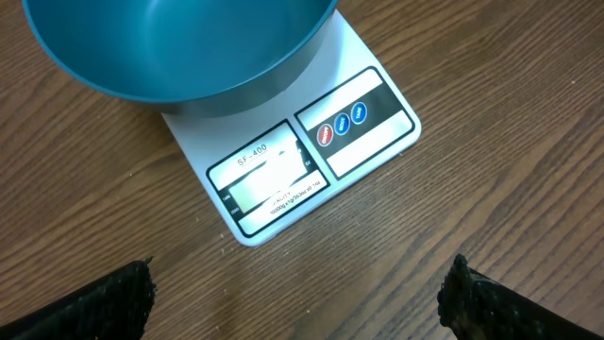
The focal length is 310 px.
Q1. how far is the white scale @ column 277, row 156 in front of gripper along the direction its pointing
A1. Roughly 12.4 centimetres ahead of the tips.

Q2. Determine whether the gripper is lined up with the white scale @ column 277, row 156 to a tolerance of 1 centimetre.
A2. no

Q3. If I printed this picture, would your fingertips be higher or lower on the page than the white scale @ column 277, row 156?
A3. The fingertips are lower in the picture.

